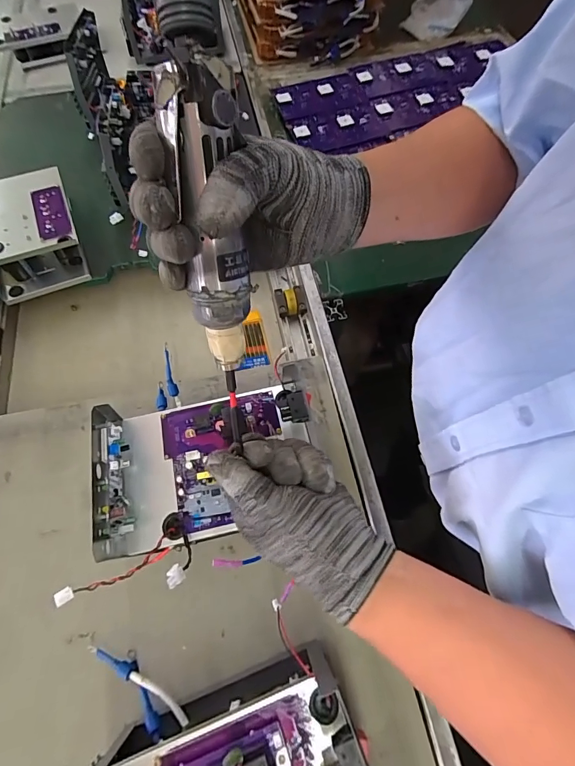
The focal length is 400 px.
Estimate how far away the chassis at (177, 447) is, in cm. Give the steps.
Edges: (91, 419), (308, 419)
Actual size ≈ 23.7 cm
Size in the image = 308 - 91 = 217 px
Distance from the camera = focal length * actual size / size in the image = 400 * 23.7 / 217 = 43.7 cm
